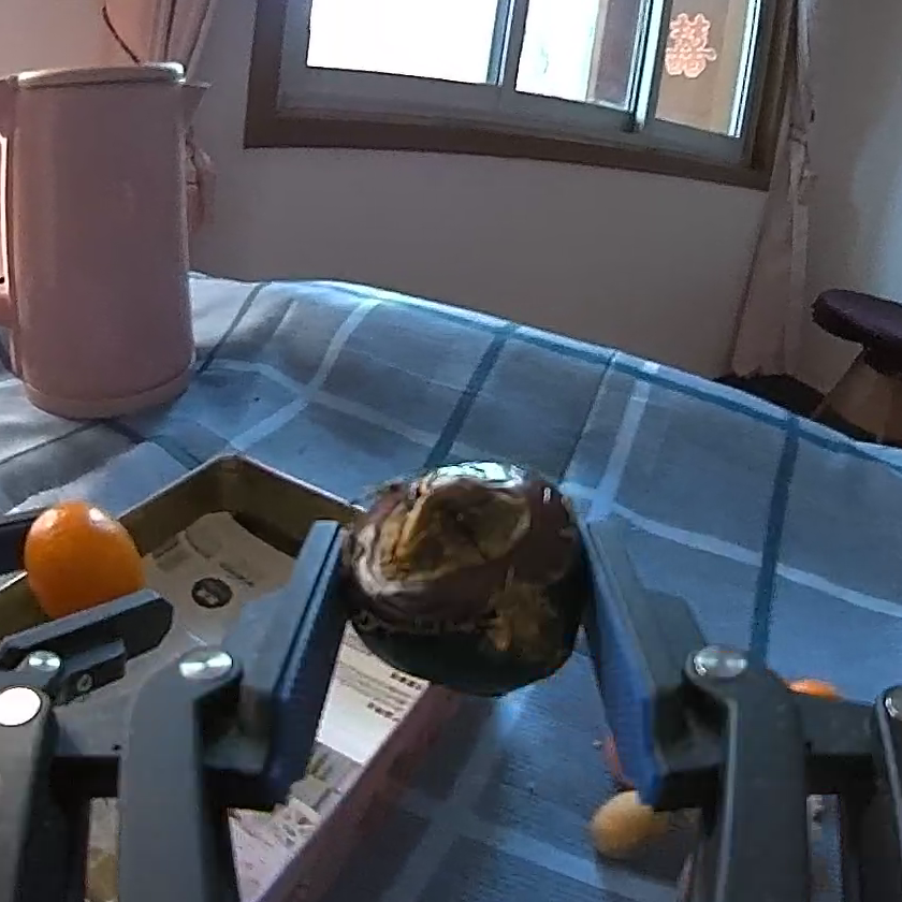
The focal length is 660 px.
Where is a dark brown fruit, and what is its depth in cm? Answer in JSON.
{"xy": [463, 565], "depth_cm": 10.0}
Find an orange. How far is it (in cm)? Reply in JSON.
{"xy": [81, 555], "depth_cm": 15.2}
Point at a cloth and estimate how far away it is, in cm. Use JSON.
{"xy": [868, 569], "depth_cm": 32.5}
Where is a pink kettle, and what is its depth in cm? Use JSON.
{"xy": [92, 299], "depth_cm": 37.7}
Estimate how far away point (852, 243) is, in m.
2.22
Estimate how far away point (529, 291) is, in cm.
168.7
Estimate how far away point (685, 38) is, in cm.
186.5
